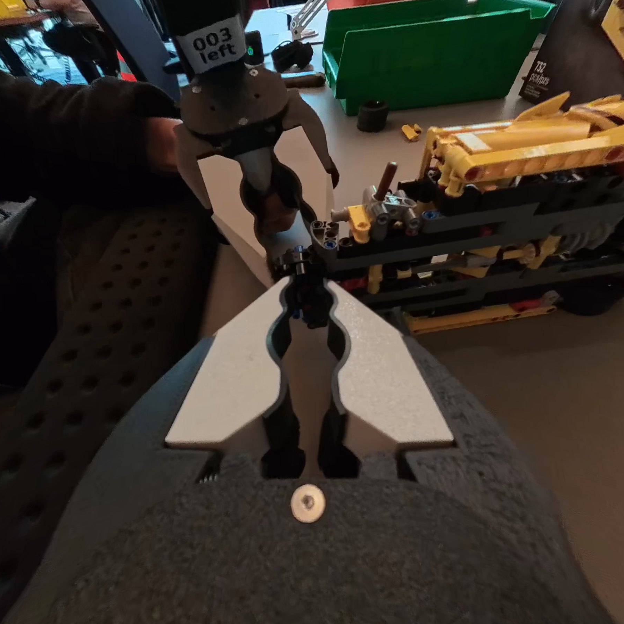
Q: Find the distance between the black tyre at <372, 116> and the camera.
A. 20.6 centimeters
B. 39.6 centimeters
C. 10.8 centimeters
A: B
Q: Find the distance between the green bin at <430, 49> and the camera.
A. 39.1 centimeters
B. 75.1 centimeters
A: A
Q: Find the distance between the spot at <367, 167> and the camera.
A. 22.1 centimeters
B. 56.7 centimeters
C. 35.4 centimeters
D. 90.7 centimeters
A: C
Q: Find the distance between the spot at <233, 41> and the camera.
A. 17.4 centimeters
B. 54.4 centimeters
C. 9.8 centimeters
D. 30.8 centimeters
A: A
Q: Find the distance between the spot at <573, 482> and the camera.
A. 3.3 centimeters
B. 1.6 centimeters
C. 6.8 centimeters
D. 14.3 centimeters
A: D
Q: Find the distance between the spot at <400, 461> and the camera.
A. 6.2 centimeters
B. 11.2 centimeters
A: A
